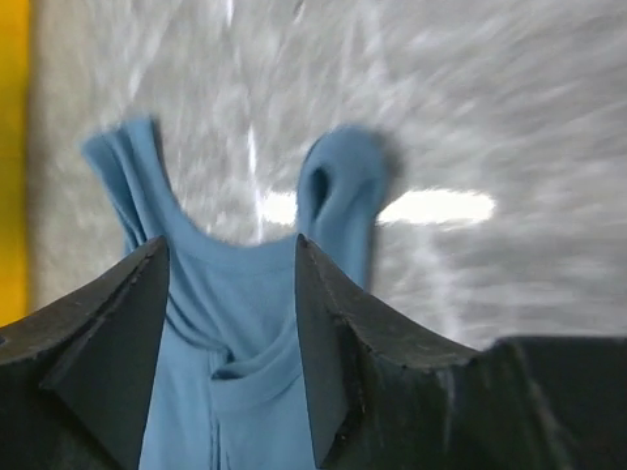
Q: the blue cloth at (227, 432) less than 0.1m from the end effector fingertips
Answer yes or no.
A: No
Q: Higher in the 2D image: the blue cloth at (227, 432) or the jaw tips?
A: The jaw tips
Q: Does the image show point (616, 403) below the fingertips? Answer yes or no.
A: Yes
